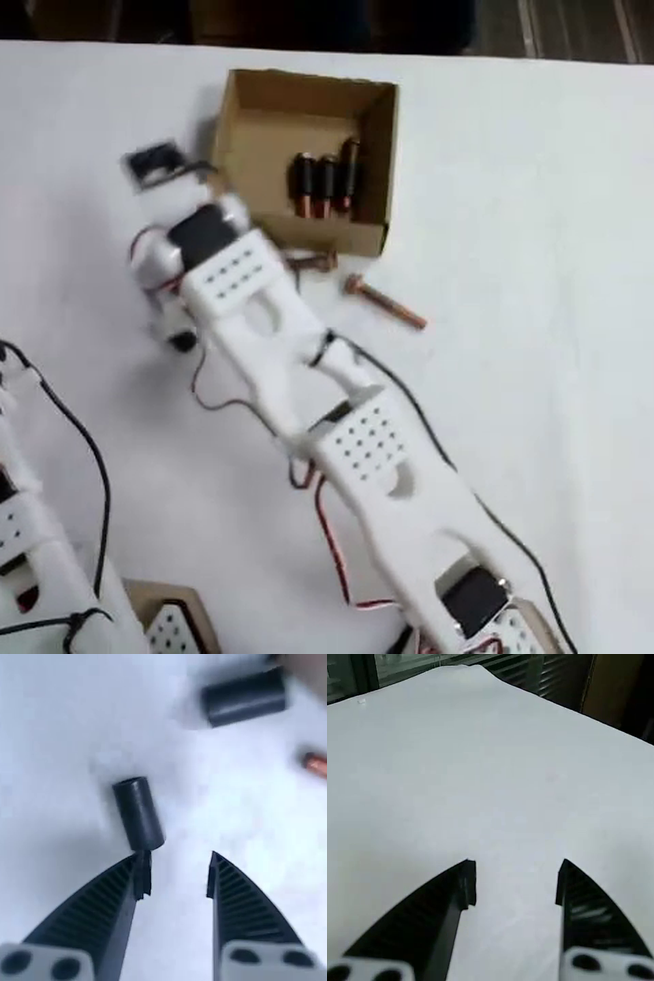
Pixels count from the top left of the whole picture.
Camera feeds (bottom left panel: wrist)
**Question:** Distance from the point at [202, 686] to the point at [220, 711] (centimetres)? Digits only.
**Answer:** 2

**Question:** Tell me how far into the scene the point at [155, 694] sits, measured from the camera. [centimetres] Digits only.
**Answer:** 14

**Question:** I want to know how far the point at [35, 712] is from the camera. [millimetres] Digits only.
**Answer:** 151

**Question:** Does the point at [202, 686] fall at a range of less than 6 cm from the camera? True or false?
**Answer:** False.

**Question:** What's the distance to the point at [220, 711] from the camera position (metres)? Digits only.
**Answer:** 0.13

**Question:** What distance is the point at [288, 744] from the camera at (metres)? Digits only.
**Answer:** 0.14

